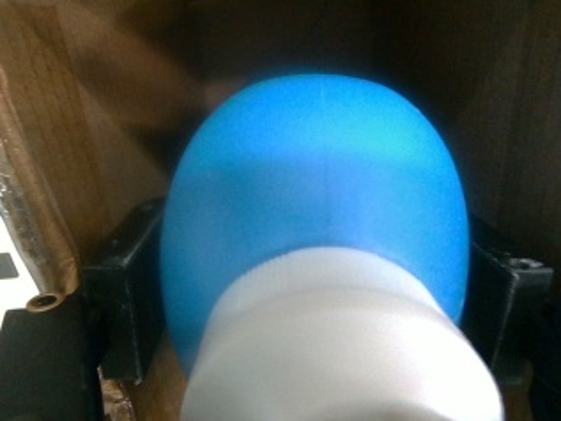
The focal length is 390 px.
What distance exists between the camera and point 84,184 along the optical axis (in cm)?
6.8

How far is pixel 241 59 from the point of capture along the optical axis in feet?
0.649

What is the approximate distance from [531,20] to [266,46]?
13.9 centimetres

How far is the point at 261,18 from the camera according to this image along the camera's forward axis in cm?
19.1

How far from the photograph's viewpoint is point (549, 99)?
0.245 feet

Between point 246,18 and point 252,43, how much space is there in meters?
0.012

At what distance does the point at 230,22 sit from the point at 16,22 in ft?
0.508

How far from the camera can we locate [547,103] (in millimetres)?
75

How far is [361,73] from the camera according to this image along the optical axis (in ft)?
0.654

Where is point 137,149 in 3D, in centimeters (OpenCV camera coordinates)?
(-3.6, -1.5, 9.4)

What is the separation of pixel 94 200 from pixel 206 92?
0.139m

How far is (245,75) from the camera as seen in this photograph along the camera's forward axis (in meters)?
0.200

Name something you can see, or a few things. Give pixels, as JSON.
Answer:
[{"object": "white cap", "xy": [317, 264]}]

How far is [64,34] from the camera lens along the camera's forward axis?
63 mm

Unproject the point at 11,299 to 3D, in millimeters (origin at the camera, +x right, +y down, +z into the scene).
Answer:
(-204, 68, 278)
